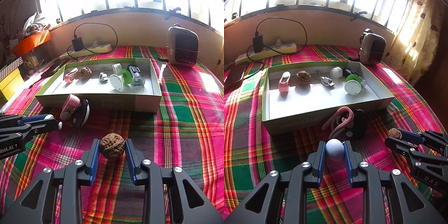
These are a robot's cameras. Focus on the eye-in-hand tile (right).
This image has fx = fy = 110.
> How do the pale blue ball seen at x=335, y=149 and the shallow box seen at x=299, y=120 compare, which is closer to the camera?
The pale blue ball is nearer the lens.
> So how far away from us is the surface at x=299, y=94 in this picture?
I'd say 7.6 inches.
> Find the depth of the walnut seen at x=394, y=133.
Somewhere near 5.7 inches.
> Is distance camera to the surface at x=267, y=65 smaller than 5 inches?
no
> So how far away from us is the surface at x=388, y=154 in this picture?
Close to 5.9 inches.
